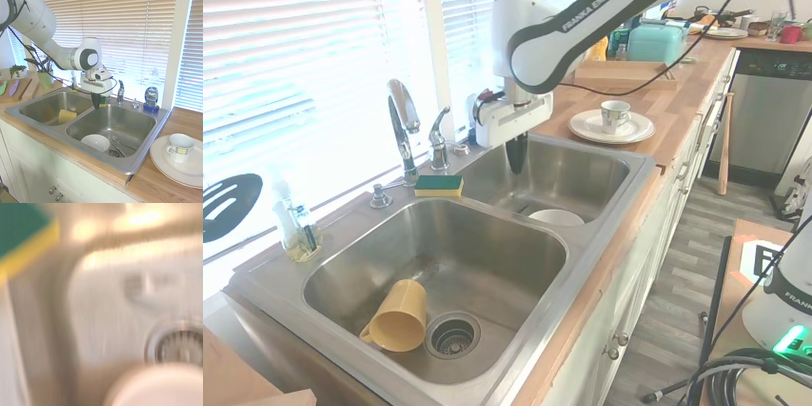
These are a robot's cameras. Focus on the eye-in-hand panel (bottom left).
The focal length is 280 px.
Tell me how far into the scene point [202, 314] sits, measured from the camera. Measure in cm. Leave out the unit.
34.6
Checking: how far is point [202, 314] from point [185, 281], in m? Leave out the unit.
0.046
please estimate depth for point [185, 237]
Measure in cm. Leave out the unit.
34.5
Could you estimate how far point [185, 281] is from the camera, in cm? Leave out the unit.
34.5
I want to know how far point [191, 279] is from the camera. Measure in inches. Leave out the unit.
13.6
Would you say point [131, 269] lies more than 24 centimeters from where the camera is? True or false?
True.
